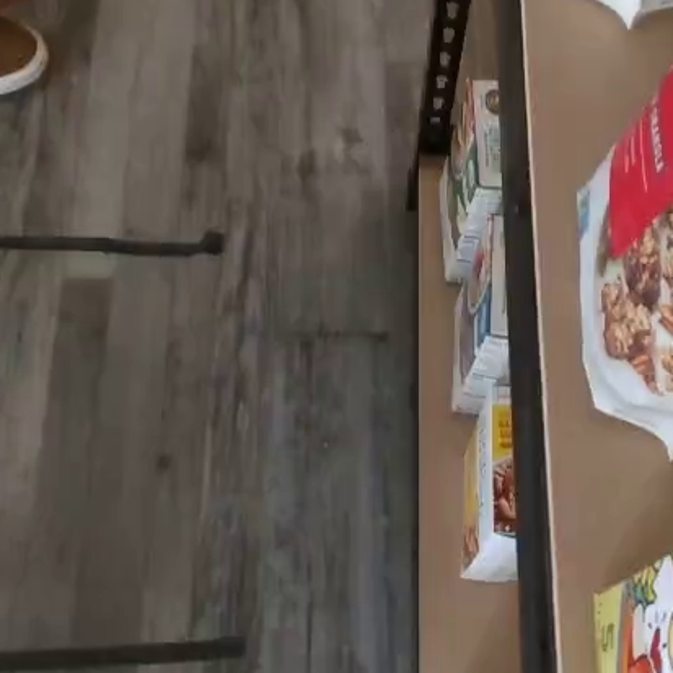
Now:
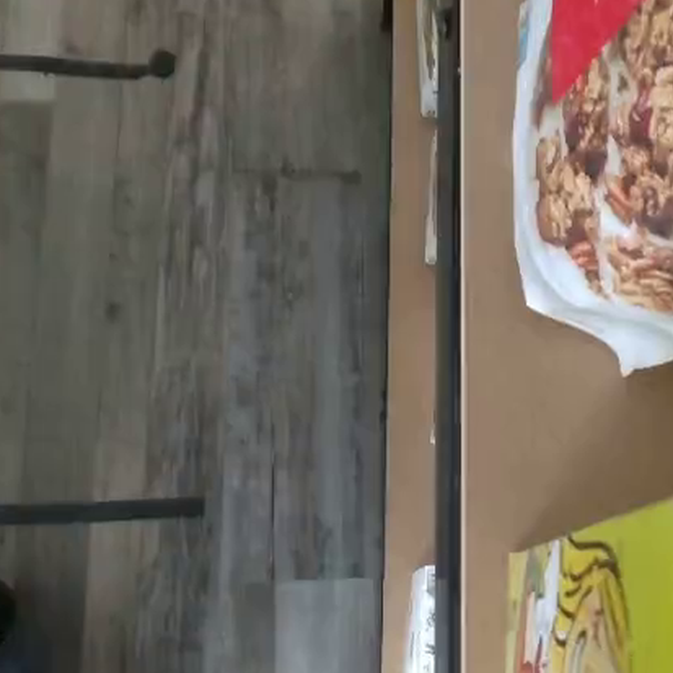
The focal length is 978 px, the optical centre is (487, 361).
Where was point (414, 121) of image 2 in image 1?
[438, 286]
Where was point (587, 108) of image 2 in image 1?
[643, 260]
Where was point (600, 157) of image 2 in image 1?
[654, 293]
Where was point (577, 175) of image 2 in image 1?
[637, 306]
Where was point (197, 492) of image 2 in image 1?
[239, 632]
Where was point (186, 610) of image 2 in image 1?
out of view
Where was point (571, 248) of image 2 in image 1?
[632, 360]
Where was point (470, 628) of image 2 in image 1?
[565, 655]
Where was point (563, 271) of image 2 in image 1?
[625, 378]
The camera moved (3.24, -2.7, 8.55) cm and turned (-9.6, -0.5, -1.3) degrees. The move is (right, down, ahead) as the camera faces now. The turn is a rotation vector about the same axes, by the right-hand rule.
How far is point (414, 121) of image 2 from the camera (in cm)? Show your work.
In image 1: (438, 286)
Lens distortion: small
Without the rotation = (438, 286) rotated by (9.6, 0.5, 1.3) degrees = (449, 116)
Shift in x = 449 - 414 = 35 px
Pixels from centre = 449 - 487 = -38 px
Depth = (focal length * move right - pixels from centre * move ahead) / shift = (978 * 3.24 - (-38) * 8.55) / 35 = (3168.72 - (-324.9)) / 35 = 3493.62 / 35 = 99.8 cm
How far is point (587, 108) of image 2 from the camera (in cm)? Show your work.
In image 1: (643, 260)
Lens distortion: small
Without the rotation = (643, 260) rotated by (9.6, 0.5, 1.3) degrees = (661, 93)
Shift in x = 661 - 587 = 74 px
Pixels from centre = 661 - 487 = 174 px
Depth = (focal length * move right - pixels from centre * move ahead) / shift = (978 * 3.24 - 174 * 8.55) / 74 = (3168.72 - 1487.7) / 74 = 1681.02 / 74 = 22.7 cm
